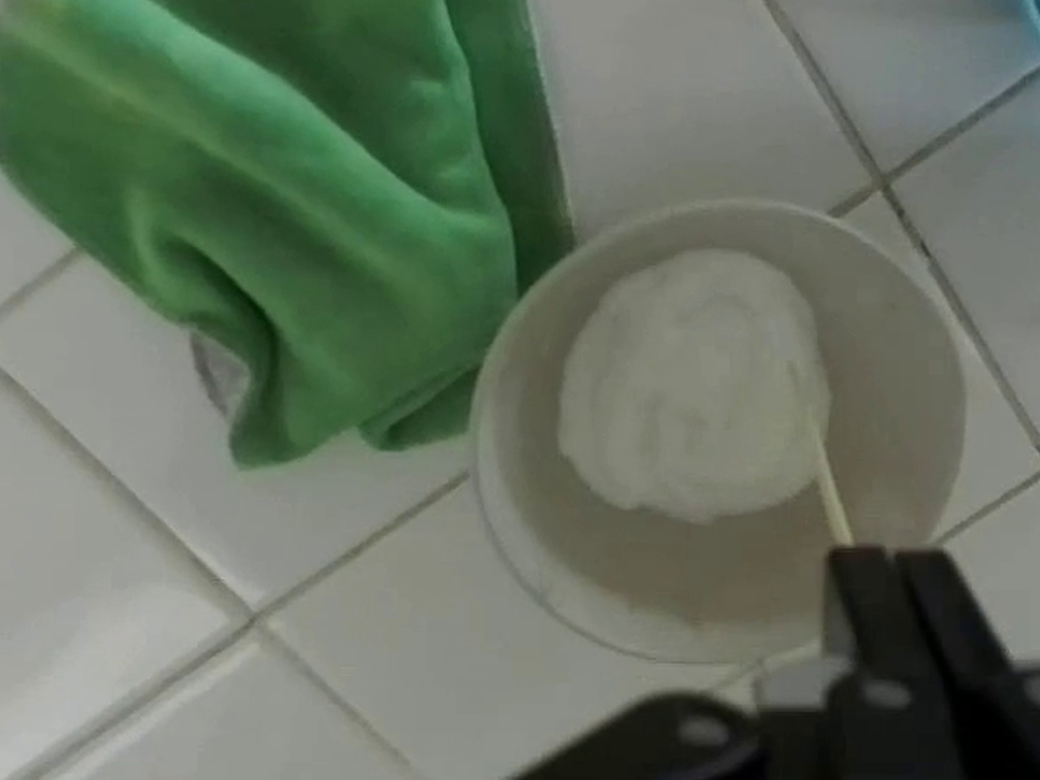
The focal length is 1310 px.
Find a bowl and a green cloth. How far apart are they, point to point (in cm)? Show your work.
Bowl: pixel (693, 594), depth ≈ 36.7 cm
Green cloth: pixel (262, 92), depth ≈ 30.4 cm
Offset in the image plane ≈ 15.8 cm
Depth offset = 36.7 - 30.4 = 6.3 cm
Distance = √(offset in the image plane² + depth offset²) = √(15.8² + 6.3²) = 17.0 cm
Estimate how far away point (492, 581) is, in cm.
40.4
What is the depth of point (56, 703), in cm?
40.1
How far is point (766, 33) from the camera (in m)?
0.34
